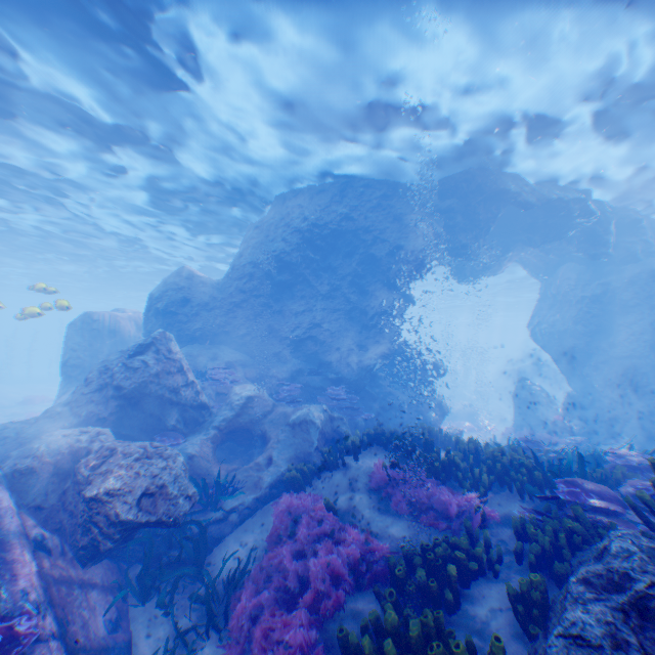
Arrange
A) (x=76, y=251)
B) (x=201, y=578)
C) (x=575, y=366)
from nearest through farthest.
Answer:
(x=201, y=578), (x=575, y=366), (x=76, y=251)

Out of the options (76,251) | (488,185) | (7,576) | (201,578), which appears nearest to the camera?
(7,576)

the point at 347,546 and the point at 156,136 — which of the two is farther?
the point at 156,136

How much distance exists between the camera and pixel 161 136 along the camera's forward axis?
500 inches

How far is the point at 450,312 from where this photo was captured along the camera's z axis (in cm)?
5691

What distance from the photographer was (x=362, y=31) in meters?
8.36

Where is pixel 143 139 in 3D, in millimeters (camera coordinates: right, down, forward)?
(-7235, -7396, 12898)

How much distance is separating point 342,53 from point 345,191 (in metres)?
6.47

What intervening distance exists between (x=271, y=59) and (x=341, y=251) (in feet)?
26.2

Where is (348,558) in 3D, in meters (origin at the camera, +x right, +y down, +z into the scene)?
(0.37, 4.07, 5.77)

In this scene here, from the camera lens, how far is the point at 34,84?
10.4 meters

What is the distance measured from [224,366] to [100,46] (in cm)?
1038

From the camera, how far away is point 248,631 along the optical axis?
17.4 ft

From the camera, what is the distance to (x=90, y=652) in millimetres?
4781

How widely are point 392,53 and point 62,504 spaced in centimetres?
1309

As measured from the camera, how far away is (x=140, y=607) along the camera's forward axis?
621 centimetres

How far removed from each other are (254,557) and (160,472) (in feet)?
9.28

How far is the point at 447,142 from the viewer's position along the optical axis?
1254cm

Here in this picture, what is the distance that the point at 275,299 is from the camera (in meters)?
15.6

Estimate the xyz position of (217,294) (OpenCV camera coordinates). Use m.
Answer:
(-5.13, -1.55, 15.28)

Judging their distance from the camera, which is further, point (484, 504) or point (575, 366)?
point (575, 366)

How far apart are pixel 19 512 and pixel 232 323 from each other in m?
10.4

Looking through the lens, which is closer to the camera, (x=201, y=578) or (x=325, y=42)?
(x=201, y=578)
